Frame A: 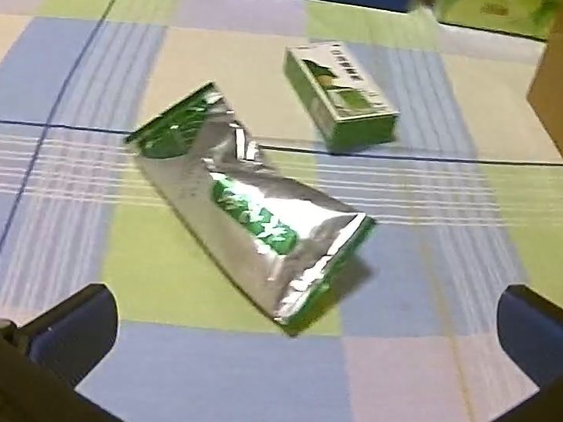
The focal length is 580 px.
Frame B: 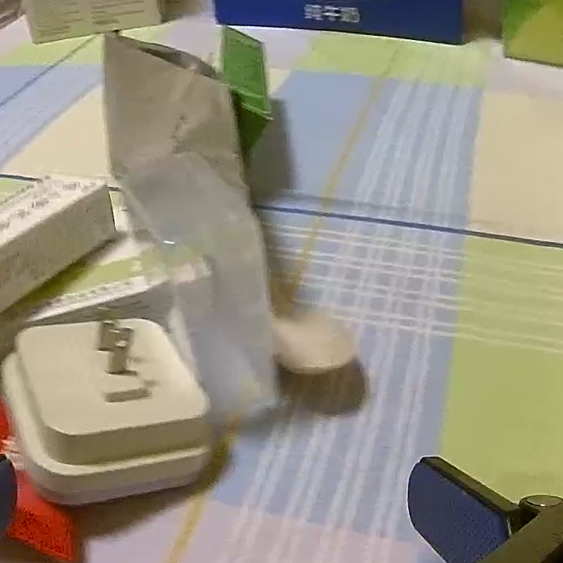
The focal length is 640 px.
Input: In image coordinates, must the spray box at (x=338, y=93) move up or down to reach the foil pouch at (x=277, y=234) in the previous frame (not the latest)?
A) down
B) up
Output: A
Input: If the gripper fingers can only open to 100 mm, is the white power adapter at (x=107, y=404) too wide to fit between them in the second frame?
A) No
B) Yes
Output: A
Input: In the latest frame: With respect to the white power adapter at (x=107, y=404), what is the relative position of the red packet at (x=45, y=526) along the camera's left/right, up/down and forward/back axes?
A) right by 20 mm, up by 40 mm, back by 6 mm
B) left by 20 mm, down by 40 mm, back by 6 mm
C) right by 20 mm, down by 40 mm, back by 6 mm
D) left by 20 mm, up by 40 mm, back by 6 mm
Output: B
